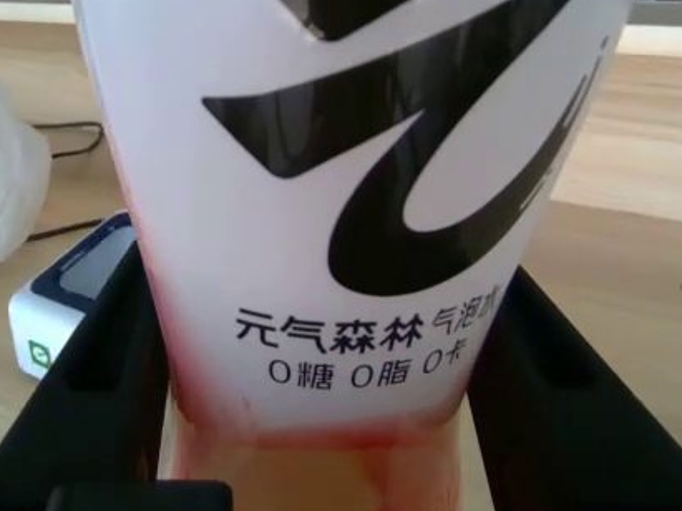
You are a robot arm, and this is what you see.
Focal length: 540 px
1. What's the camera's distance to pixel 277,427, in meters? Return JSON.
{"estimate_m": 0.082}
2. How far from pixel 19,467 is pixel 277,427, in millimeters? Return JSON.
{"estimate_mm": 36}
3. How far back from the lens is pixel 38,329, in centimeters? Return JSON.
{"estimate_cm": 29.4}
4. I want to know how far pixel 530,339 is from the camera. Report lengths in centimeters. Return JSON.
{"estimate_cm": 9.3}
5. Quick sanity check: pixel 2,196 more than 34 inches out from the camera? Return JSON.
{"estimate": false}
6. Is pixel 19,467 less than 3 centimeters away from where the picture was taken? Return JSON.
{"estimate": false}
